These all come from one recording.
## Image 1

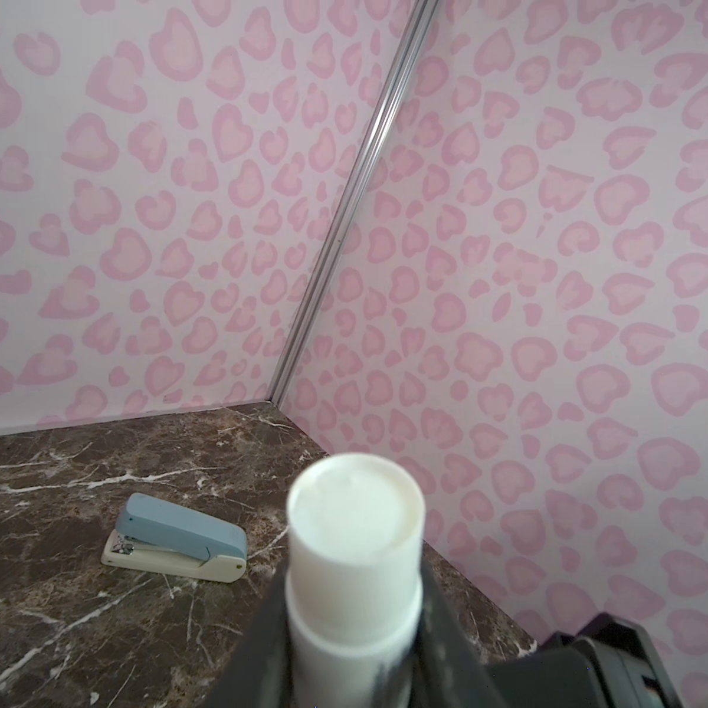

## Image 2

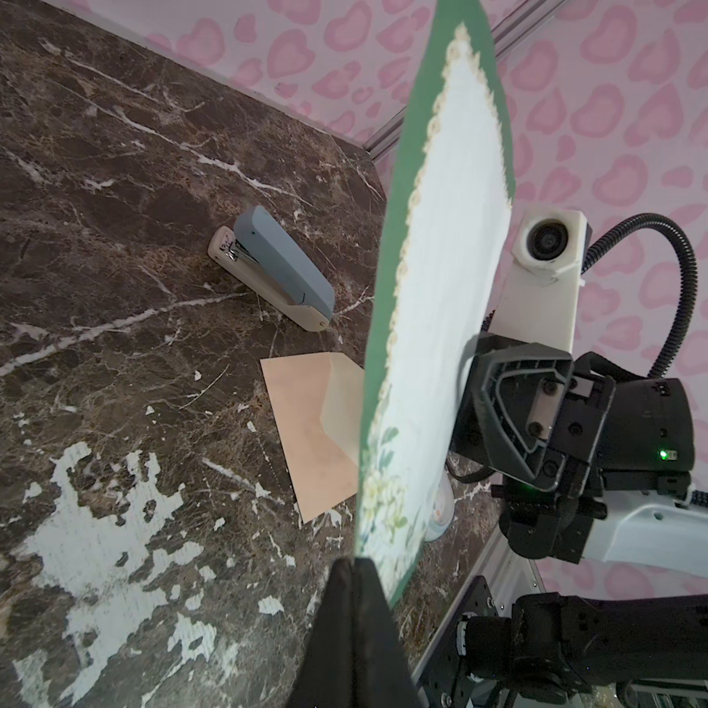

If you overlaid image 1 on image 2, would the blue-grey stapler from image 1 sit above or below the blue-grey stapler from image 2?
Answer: Below
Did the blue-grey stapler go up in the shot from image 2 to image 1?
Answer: No
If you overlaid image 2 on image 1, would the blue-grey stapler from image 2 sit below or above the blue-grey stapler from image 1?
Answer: Above
